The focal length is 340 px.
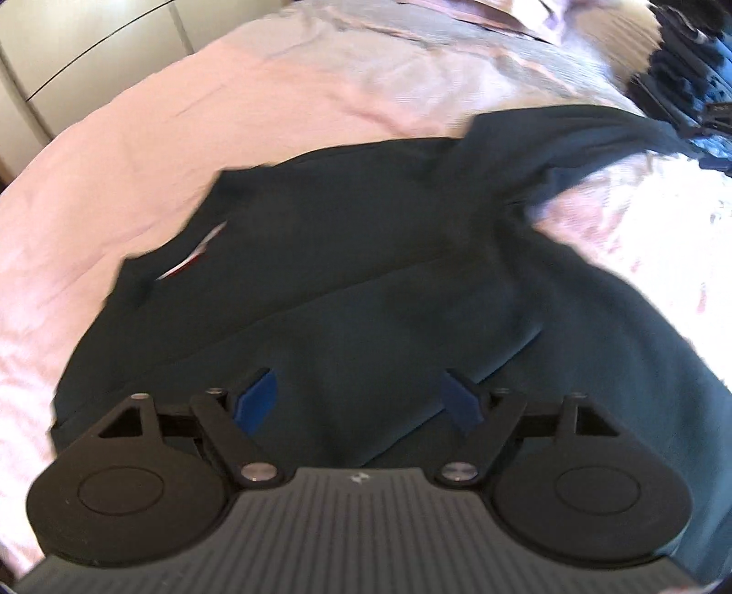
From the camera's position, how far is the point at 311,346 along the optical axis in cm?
24.0

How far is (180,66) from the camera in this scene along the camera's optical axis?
0.634 m

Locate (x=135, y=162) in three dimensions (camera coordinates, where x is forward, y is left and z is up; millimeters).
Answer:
(438, 366, 225)

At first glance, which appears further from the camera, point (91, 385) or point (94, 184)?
point (94, 184)

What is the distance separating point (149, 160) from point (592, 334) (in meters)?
0.596

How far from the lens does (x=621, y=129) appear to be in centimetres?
31.7

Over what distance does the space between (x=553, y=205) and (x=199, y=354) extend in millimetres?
345

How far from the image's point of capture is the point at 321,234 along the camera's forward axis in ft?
0.954

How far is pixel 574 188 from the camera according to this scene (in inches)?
11.70

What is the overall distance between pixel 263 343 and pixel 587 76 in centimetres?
67.3

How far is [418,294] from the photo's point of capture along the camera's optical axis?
0.814 feet

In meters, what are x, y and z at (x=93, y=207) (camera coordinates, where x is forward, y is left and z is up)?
(0.398, 0.413, 0.145)

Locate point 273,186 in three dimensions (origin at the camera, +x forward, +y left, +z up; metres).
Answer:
(0.326, 0.088, 0.116)

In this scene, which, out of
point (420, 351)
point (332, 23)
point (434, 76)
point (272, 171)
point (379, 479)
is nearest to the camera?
point (379, 479)

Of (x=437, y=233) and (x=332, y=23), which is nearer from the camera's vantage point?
(x=437, y=233)

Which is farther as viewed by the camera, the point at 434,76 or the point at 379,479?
the point at 434,76

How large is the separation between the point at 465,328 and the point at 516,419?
5.89 inches

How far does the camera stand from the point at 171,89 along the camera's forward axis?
0.568m

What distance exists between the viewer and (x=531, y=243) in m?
0.249

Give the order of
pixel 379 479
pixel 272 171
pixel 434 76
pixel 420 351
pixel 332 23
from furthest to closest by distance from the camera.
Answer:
pixel 332 23
pixel 434 76
pixel 272 171
pixel 420 351
pixel 379 479

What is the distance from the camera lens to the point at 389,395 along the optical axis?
0.215 meters

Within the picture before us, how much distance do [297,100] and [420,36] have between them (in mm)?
324

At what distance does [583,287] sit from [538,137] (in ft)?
0.677
